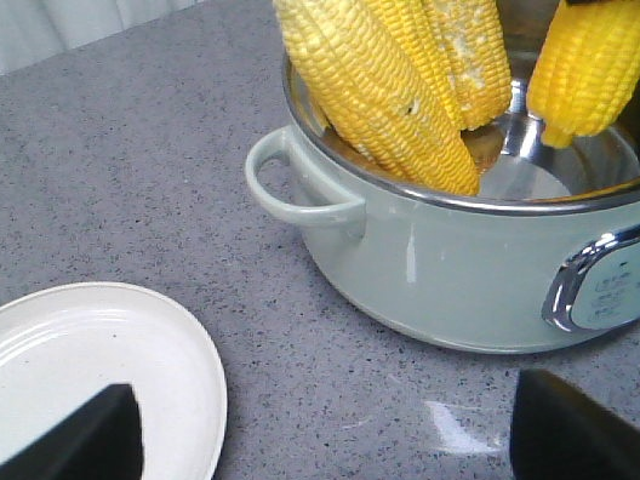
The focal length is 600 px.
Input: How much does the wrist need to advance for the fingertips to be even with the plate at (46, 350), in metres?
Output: 0.235 metres from the fingertips.
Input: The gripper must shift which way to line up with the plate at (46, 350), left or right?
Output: Left, I think.
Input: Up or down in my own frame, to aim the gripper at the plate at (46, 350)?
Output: It's down in the gripper's frame.
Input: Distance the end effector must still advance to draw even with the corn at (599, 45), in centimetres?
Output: 15.4 centimetres ahead.
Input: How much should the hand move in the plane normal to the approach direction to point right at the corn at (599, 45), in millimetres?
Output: Move 112 millimetres right and 65 millimetres up.
